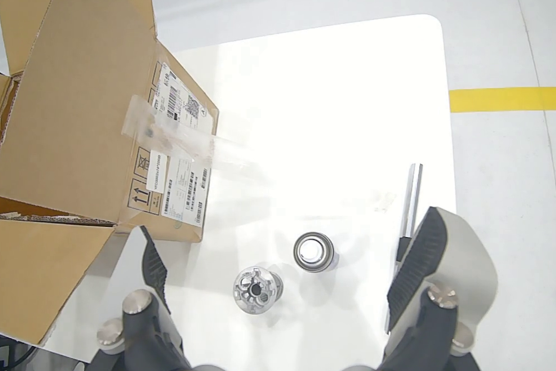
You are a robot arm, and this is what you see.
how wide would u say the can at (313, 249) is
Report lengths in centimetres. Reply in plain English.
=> To fit around the can at (313, 249), the fingers should spread 4.2 centimetres.
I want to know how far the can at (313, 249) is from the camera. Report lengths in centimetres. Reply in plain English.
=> From the lens, the can at (313, 249) is about 27.8 centimetres away.
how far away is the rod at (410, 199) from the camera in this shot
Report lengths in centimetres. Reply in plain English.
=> The camera sees the rod at (410, 199) at a depth of 36.2 centimetres.
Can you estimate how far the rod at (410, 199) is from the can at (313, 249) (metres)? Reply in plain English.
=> The rod at (410, 199) lies at a distance from the can at (313, 249) of about 0.171 metres.
